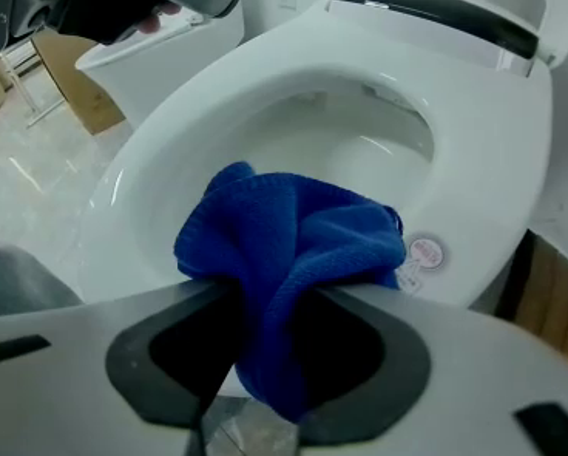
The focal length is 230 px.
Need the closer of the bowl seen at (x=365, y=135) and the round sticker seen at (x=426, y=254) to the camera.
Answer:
the round sticker
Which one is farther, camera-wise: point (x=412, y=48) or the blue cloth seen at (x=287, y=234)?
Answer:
point (x=412, y=48)
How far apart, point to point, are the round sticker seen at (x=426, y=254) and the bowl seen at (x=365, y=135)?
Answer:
31.3 centimetres
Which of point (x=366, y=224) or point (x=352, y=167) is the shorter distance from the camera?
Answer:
point (x=366, y=224)
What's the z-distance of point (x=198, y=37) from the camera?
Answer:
55.2 centimetres
